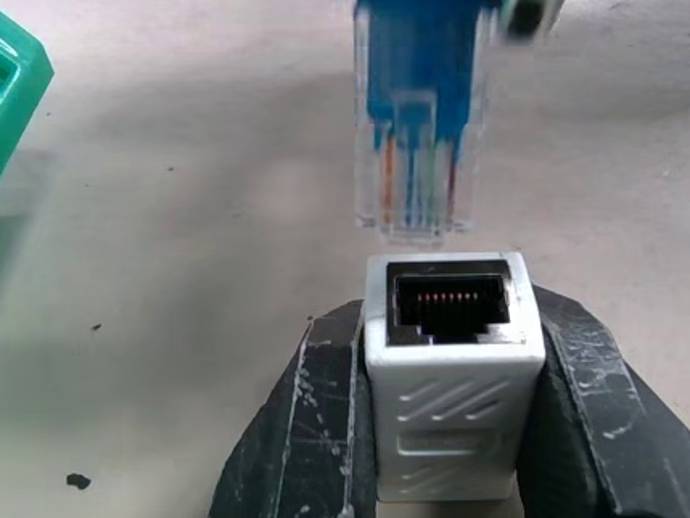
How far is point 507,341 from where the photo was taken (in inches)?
2.90

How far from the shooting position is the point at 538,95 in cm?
16.1

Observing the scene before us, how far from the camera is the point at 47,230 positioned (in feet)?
0.435

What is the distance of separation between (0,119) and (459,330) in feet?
0.319

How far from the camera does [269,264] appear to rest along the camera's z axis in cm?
12.1

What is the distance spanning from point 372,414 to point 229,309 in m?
0.044

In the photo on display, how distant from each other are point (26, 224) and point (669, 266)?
0.128 metres

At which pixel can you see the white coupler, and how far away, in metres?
(447, 391), 0.075 metres

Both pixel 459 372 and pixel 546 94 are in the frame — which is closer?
pixel 459 372

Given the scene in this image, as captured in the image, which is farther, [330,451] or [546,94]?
[546,94]

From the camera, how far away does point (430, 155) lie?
0.075m

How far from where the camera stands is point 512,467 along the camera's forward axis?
8.3cm

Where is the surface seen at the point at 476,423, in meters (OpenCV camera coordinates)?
(0.017, 0.021, 0.078)

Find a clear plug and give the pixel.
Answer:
[418, 190]

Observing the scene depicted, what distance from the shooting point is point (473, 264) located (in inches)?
3.28

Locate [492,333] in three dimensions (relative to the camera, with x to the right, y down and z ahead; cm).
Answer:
(1.8, 0.9, 7.5)

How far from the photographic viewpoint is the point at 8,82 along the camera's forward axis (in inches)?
5.07

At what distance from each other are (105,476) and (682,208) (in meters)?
0.116

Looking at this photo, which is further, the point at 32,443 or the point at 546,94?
the point at 546,94
